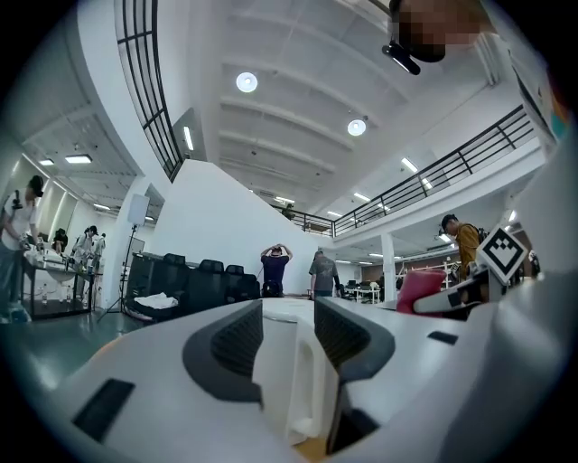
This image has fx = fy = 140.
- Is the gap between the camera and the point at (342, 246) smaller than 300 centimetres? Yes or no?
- no
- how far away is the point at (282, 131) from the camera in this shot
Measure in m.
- 4.727 metres
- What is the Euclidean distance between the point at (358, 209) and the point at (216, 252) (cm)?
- 494.8 centimetres
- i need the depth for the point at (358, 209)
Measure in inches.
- 192.5 inches
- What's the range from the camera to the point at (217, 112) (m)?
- 3.612 metres
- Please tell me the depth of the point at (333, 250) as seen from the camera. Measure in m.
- 5.787 metres
